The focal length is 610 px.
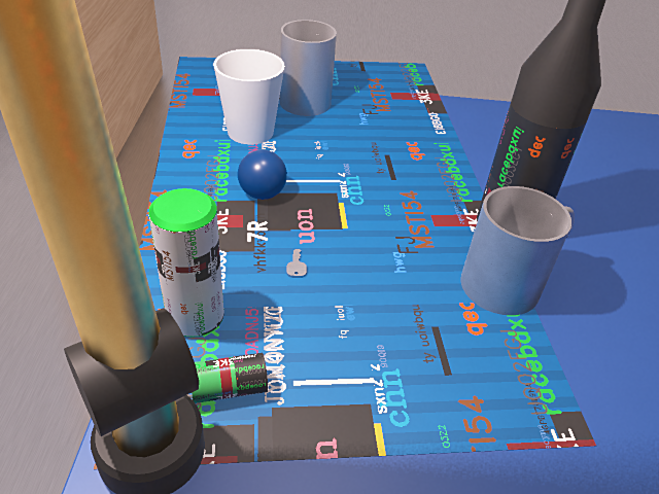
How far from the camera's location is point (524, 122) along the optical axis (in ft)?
1.951

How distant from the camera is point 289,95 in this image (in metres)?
0.845

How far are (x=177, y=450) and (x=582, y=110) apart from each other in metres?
0.463

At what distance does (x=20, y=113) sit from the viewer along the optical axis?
285 millimetres

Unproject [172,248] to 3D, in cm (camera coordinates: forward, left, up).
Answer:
(47.9, 12.3, -0.1)

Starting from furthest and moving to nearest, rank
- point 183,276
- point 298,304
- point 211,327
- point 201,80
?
point 201,80
point 298,304
point 211,327
point 183,276

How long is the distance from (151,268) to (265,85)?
26.6 cm

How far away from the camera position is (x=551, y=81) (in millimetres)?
560

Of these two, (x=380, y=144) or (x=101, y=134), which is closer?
(x=101, y=134)

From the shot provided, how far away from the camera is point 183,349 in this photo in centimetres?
38.6

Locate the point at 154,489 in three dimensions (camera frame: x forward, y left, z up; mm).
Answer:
(430, 123, -171)

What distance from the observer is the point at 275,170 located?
0.677 metres

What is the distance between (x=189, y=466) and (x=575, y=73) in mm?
466

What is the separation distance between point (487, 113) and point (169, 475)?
2.256 ft

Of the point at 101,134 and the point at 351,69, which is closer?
the point at 101,134

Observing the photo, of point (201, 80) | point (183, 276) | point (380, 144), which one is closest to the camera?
point (183, 276)

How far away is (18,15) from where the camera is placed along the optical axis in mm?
263

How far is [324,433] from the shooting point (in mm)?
492

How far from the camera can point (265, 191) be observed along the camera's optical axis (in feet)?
2.238

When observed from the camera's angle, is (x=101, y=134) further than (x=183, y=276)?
No

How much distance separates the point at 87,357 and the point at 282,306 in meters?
0.245

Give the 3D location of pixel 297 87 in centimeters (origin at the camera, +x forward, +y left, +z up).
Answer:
(83.2, 4.4, 21.7)

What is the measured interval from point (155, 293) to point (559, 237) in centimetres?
38.0
